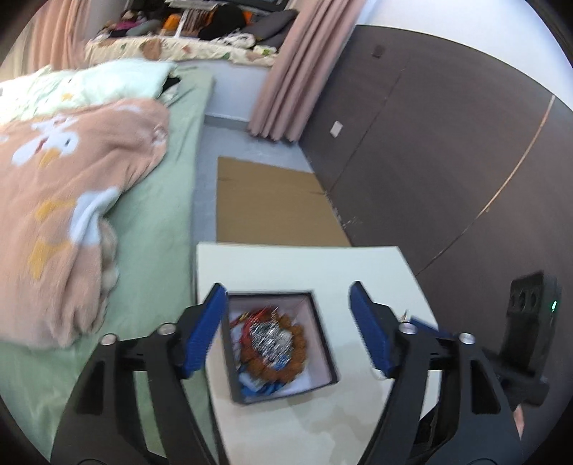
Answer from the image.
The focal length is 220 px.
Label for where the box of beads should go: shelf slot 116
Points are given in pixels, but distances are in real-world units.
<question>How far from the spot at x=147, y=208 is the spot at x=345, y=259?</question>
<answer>36.8 centimeters</answer>
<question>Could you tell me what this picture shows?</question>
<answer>A gripper reaches toward a small open box of beads and other small items on a white surface beside a bed with a green sheet and a patterned pink blanket.</answer>
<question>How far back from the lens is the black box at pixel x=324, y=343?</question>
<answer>22.1 centimeters</answer>
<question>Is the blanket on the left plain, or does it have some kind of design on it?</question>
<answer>It has a design of white, yellow and grey shapes on a pink background.</answer>
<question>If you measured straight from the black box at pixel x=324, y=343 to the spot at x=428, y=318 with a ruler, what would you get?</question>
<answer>30.7 centimeters</answer>
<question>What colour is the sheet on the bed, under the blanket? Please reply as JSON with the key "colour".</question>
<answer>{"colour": "green"}</answer>
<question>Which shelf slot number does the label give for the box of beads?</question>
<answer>The label gives shelf slot 116.</answer>
